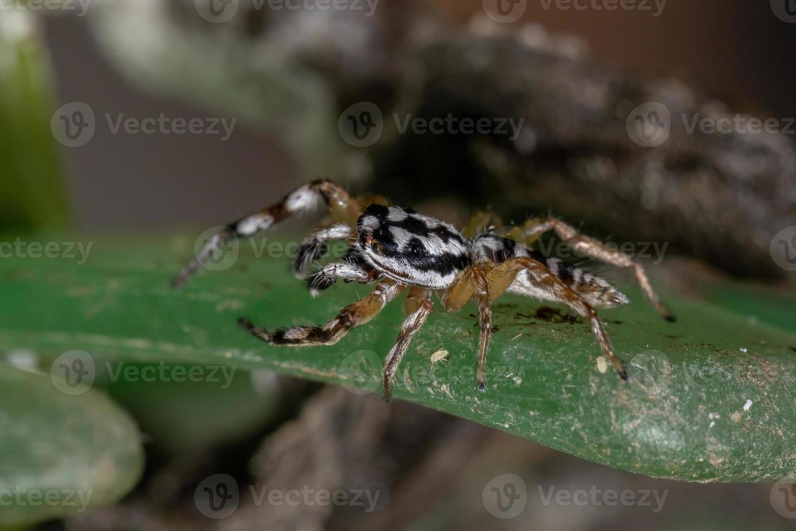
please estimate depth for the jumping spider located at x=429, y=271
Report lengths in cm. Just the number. 2.8
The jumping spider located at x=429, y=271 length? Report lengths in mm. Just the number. 13
